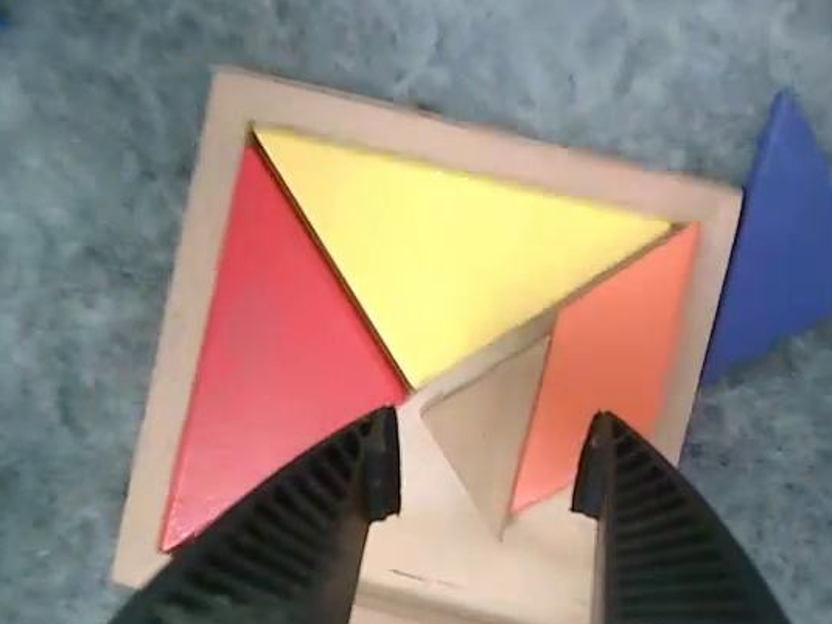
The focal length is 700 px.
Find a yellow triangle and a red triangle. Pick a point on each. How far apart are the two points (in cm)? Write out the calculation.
Yellow triangle: pixel (443, 243), depth ≈ 16.0 cm
Red triangle: pixel (272, 358), depth ≈ 16.4 cm
Gap across the image ≈ 4.8 cm
Depth gap = 16.4 - 16.0 = 0.4 cm
Distance = sqrt(gap across the image^2 + depth gap^2) = sqrt(4.8^2 + 0.4^2) = 4.8 cm
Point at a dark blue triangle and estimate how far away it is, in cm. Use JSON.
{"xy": [793, 251], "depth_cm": 15.6}
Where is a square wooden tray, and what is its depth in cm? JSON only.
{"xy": [224, 136], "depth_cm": 16.4}
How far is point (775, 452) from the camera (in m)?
0.166
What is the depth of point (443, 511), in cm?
16.7
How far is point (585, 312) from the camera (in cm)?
15.8
